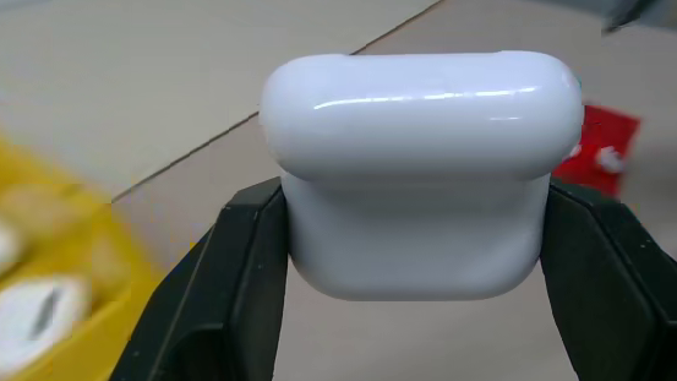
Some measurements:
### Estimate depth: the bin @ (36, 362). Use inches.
6.4 in

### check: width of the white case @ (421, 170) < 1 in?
No

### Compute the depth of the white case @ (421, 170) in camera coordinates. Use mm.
76 mm

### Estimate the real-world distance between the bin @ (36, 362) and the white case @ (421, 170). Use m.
0.164 m

